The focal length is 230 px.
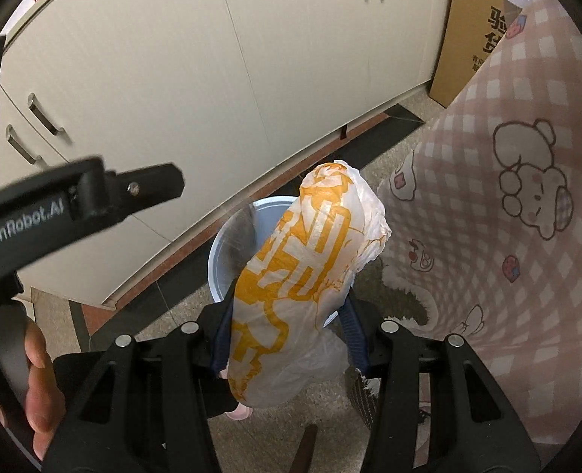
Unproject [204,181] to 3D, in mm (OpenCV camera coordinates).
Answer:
(-218, -137, 546)

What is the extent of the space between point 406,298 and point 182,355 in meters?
0.621

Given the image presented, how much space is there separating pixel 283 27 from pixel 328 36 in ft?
0.434

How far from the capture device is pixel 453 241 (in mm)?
204

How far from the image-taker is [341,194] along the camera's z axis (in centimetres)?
10.5

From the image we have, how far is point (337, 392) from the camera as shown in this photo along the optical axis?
1.651 feet

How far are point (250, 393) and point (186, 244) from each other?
68.0 cm

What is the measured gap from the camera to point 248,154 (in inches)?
22.44

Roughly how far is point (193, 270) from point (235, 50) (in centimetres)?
61.1

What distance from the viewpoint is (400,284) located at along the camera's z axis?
38.2 centimetres

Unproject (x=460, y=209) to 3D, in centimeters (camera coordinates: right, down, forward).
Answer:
(15.0, -2.2, 16.5)

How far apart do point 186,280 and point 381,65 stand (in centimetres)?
93.0

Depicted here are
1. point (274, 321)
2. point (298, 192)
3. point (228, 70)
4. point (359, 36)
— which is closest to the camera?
point (274, 321)

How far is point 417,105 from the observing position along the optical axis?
2.693 ft

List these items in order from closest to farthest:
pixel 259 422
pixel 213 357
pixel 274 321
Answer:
pixel 213 357, pixel 274 321, pixel 259 422

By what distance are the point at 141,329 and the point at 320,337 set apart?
2.577 ft

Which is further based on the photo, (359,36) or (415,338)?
(359,36)

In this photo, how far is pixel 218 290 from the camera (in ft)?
1.247

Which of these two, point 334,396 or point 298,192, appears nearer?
point 334,396

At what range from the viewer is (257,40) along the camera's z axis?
0.321m

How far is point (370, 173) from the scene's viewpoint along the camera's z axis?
0.722 meters

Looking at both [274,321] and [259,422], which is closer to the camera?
[274,321]

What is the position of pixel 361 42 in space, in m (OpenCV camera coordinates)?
(0.192, -0.517, 0.440)
